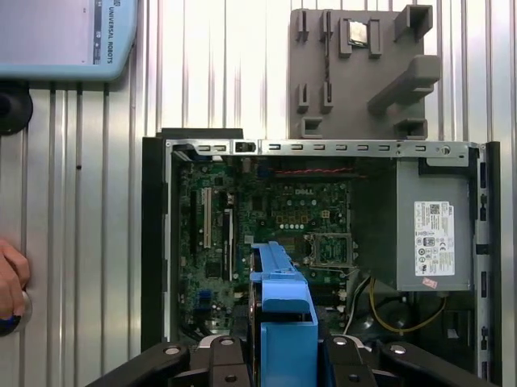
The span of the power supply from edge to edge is 15.4 centimetres.
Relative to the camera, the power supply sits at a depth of 33.3 centimetres.
